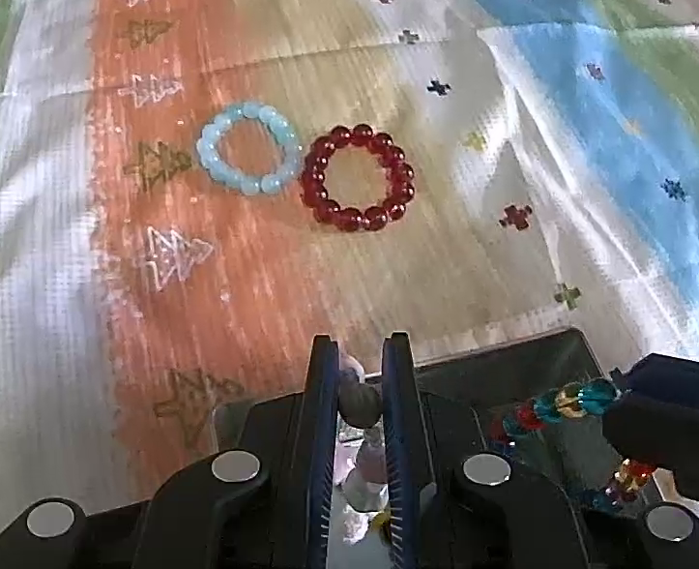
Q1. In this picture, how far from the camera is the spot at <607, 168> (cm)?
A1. 37

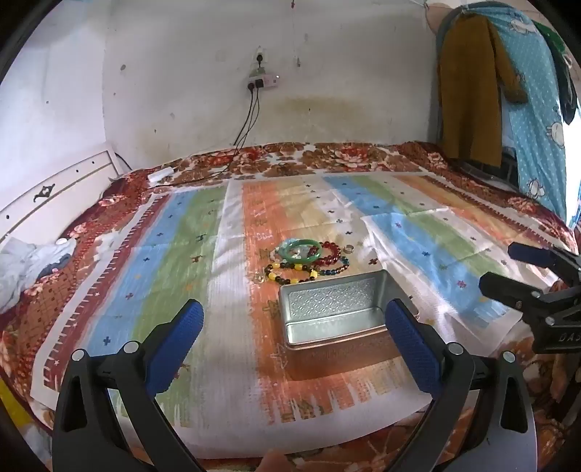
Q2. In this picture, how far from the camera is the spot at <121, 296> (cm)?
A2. 31

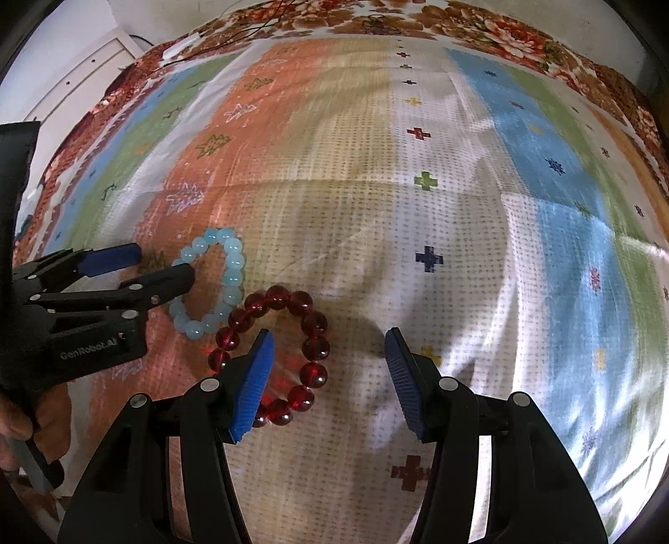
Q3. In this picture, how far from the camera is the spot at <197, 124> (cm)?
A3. 24

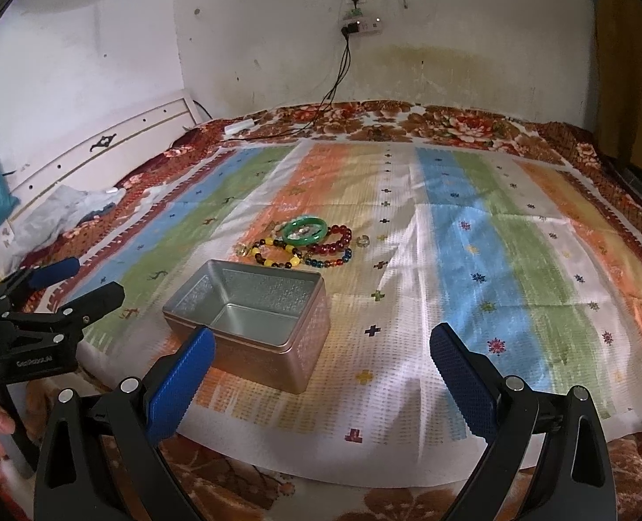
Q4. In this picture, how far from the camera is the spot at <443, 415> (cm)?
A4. 18

